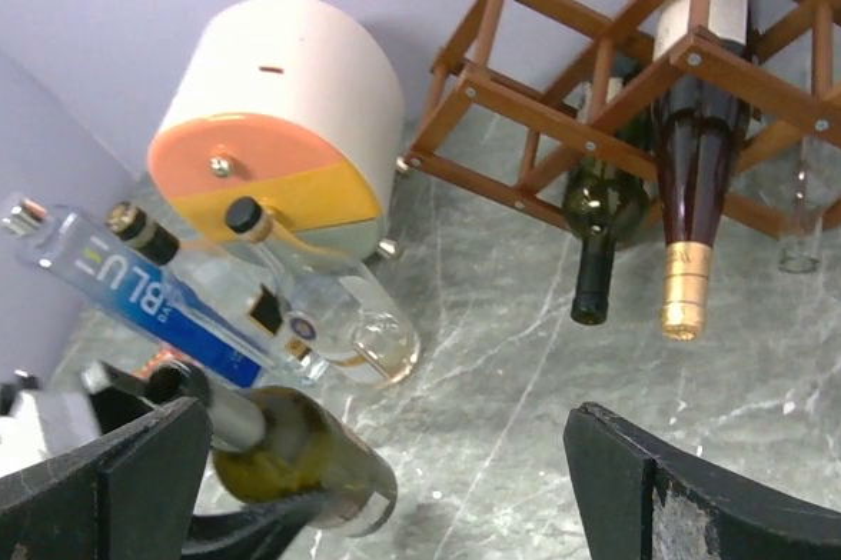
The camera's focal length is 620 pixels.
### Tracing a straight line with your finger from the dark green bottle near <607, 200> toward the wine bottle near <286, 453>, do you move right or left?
Left.

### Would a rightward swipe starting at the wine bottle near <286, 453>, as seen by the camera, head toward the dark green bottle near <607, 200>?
Yes.

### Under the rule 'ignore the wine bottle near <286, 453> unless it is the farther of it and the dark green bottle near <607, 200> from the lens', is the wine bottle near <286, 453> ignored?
Yes.

